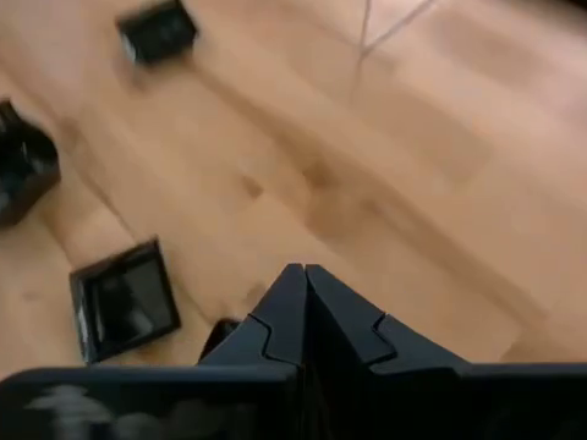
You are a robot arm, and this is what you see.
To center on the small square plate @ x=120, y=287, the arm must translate left.
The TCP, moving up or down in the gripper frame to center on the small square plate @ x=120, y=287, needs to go 77 mm down.
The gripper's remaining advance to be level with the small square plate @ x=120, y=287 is 129 mm.
